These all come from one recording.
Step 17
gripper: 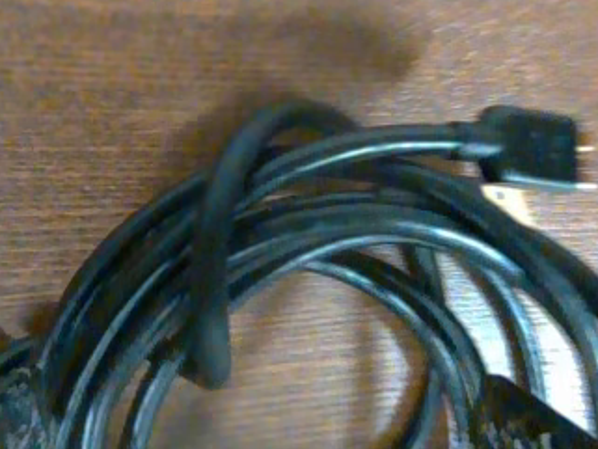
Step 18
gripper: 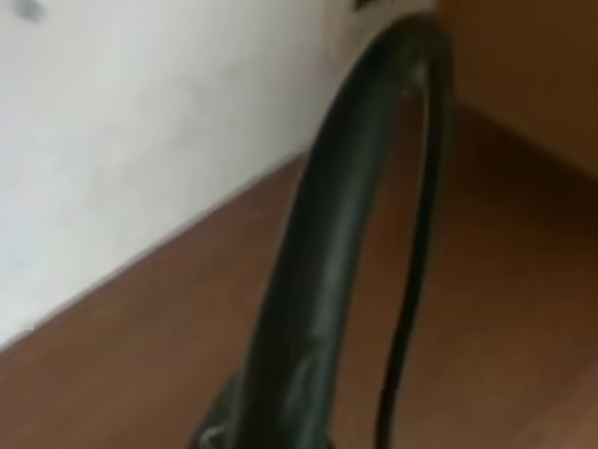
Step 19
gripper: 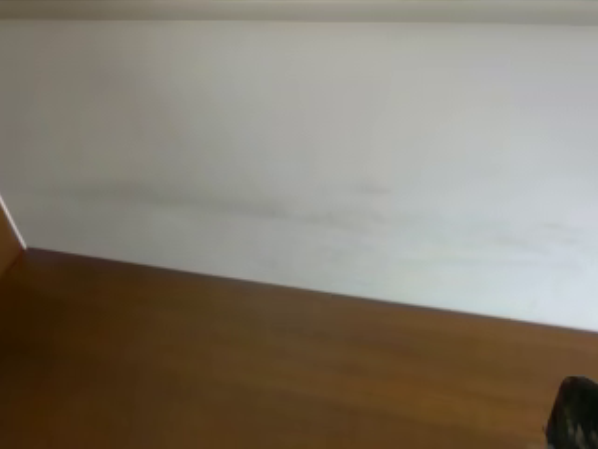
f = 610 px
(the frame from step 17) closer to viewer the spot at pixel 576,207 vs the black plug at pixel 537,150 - The black plug at pixel 537,150
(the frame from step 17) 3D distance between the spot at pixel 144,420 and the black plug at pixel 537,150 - 9.6cm
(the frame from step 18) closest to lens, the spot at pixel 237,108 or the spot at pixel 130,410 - The spot at pixel 130,410
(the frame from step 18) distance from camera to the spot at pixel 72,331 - 62.9cm
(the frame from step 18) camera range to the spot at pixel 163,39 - 53.0cm
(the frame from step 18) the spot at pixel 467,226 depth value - 76.2cm
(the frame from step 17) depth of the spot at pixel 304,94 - 14.3cm
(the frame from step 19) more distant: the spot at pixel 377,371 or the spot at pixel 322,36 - The spot at pixel 377,371
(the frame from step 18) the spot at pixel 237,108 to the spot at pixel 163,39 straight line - 15.4cm
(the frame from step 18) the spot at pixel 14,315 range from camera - 59.5cm
